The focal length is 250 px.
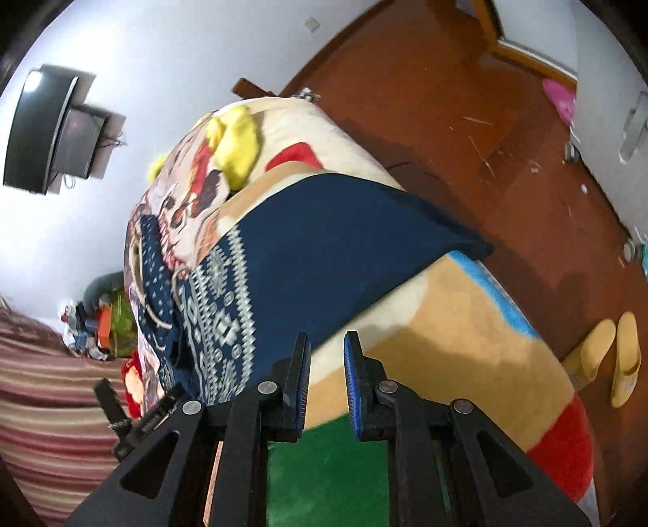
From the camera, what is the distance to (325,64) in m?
1.14

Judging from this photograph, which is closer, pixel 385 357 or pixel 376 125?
pixel 385 357

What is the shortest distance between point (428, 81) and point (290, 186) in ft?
3.19

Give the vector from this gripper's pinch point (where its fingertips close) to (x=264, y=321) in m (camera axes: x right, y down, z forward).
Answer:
(-0.048, 0.001, 0.054)

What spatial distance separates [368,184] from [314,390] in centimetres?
16.8

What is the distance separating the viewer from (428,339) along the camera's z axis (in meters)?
0.12

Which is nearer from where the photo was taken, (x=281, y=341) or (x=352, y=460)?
(x=352, y=460)

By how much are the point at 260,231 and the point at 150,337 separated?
1.488 feet

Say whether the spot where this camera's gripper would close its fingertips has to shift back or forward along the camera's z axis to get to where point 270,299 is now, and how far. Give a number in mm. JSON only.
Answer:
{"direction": "forward", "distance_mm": 56}

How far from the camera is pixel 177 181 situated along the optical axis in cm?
46.9

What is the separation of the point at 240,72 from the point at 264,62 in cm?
15.8

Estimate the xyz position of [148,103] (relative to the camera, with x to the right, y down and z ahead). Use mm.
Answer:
(-977, -923, 850)

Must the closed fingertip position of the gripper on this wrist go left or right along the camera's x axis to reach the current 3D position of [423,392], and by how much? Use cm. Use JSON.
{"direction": "right", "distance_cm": 4.9}

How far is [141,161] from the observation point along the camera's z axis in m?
1.07

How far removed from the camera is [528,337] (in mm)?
102

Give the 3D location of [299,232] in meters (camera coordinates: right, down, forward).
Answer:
(-0.022, -0.032, 0.194)

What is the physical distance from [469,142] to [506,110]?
21.0 centimetres

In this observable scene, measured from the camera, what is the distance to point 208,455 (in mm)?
51

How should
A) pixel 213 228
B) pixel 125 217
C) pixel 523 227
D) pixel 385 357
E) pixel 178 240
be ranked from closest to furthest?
pixel 385 357 → pixel 213 228 → pixel 178 240 → pixel 523 227 → pixel 125 217

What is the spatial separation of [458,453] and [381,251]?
0.13 metres

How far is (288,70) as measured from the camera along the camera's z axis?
1143mm

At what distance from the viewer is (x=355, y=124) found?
91.9 cm

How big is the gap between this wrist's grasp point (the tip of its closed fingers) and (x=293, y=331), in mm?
46

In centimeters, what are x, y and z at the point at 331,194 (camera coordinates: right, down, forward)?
(0.4, -6.5, 20.1)

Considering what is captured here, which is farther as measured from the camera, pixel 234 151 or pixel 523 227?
pixel 523 227

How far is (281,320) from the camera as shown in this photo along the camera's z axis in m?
0.18

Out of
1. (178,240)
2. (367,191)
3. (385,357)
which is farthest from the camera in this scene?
(178,240)
